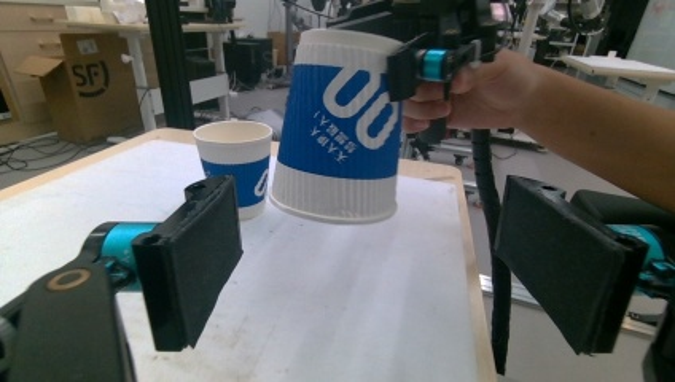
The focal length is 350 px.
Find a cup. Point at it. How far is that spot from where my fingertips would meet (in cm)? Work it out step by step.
Where the fingertips would meet: at (369, 209), depth: about 11.2 cm
Cup: at (333, 183), depth: about 17.3 cm
Forward = object depth - fingertip depth = 17.3 - 11.2 = 6.1 cm
Right of the fingertips: about -1.2 cm
Down from the fingertips: about -0.9 cm
Total distance = sqrt(forward^2 + right^2 + down^2) = sqrt(6.1^2 + (-1.2)^2 + (-0.9)^2) = 6.3 cm
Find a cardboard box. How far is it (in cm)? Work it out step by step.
Pixel: (85, 77)
Opposite edges: (65, 33), (91, 138)
Size in pixels = sqrt((91 - 65)^2 + (138 - 33)^2) = 108 px
True size: about 61.0 cm
Depth = focal length * true size / size in pixels = 350 * 61.0 / 108 = 197.7 cm
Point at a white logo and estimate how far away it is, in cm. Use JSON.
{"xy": [343, 112], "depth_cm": 16.6}
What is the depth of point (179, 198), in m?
0.412
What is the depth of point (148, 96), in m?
1.998
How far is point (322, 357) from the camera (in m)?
0.229
